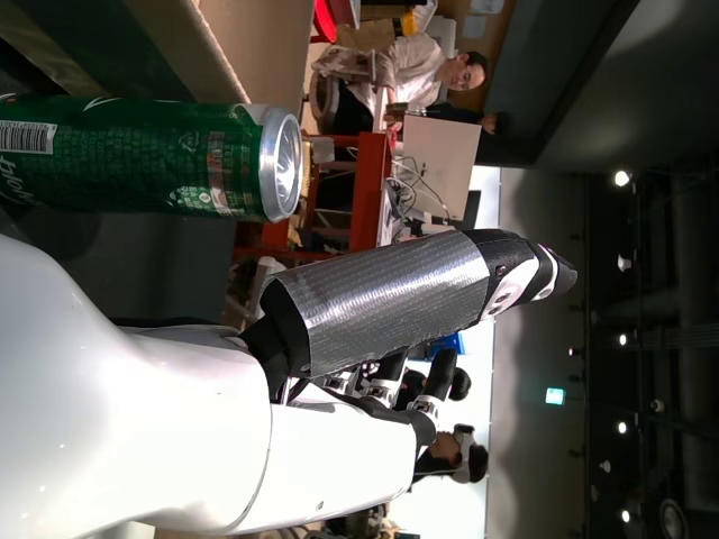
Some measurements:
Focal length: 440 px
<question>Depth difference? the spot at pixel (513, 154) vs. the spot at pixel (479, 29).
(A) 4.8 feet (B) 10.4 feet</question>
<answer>(A) 4.8 feet</answer>
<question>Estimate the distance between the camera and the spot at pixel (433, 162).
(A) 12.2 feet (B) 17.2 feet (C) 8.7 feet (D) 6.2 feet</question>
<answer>(D) 6.2 feet</answer>
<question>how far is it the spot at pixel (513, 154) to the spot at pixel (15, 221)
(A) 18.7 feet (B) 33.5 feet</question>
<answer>(A) 18.7 feet</answer>
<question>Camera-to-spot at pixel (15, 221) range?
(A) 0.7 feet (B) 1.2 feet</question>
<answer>(A) 0.7 feet</answer>
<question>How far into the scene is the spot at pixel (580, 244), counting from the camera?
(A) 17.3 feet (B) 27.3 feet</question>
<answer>(A) 17.3 feet</answer>
